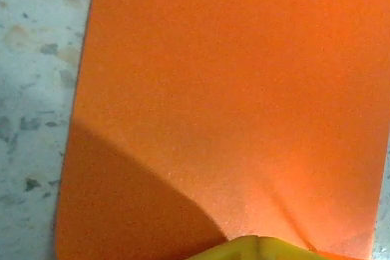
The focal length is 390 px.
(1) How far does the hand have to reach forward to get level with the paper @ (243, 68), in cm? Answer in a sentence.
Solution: Along the tool axis, the paper @ (243, 68) sits beyond the tool tip by 1.6 cm.
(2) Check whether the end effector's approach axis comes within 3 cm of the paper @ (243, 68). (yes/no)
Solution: no
